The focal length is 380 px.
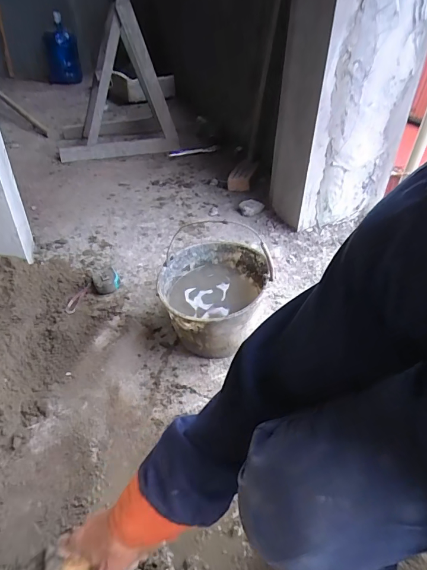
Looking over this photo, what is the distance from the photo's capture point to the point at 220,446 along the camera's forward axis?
41.7cm

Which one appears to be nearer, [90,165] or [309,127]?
[309,127]

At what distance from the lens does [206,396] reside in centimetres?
77.0

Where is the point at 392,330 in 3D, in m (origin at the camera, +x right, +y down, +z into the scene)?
(0.118, 0.030, 0.253)

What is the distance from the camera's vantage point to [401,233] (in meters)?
0.230

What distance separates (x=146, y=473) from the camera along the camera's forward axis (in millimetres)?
445

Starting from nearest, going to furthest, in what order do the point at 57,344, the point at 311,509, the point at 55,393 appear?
1. the point at 311,509
2. the point at 55,393
3. the point at 57,344

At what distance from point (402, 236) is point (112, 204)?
4.444 feet

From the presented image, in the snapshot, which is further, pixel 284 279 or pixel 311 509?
pixel 284 279

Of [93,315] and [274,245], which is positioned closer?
[93,315]

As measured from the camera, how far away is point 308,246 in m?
1.207

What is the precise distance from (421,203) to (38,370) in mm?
790

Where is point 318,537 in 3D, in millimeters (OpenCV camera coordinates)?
(66, 159, 243)

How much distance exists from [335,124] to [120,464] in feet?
3.207

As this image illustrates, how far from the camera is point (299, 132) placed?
119.2 cm

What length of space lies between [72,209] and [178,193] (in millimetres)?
401

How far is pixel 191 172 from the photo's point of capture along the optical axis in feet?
5.496

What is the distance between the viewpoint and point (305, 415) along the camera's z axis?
1.110 ft

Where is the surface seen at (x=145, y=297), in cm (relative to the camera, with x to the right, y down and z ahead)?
(-18.0, 3.2, 102.0)

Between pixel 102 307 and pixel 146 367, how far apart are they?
24.1 cm

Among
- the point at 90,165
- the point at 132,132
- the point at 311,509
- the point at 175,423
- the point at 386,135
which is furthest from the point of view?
the point at 132,132

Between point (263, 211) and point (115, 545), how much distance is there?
1.115 m

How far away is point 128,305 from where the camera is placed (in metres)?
0.993
